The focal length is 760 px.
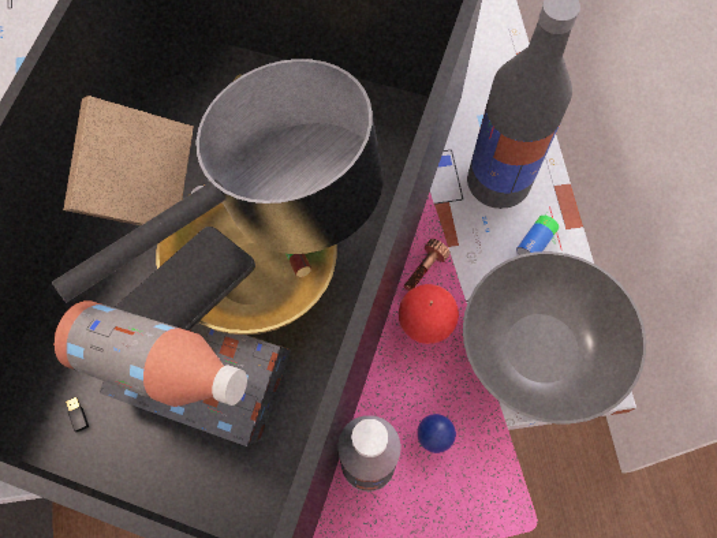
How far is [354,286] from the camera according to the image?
2.836 ft

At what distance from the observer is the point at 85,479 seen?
78.4 cm

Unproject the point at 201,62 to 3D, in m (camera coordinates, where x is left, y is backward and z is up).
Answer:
(0.206, -0.979, 0.271)

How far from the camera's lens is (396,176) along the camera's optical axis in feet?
3.004

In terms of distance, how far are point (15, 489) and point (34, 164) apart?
346 millimetres

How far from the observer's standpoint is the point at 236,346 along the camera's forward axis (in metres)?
0.750

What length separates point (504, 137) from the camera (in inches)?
30.24

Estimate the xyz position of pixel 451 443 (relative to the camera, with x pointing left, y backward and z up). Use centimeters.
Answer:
(-9.4, -77.4, -17.7)

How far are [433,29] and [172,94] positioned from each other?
13.59 inches

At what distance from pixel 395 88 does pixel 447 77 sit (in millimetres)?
261

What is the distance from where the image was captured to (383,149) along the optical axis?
0.930 meters

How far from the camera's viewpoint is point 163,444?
2.618 feet

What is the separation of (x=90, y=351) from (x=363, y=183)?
28.9 centimetres

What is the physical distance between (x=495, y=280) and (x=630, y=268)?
0.669 meters

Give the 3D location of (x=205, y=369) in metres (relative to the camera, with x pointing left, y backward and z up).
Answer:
(0.125, -0.607, -0.082)

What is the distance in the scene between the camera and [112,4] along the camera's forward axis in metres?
0.824

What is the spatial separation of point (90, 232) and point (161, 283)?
20.8 centimetres

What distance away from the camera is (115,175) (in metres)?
0.720
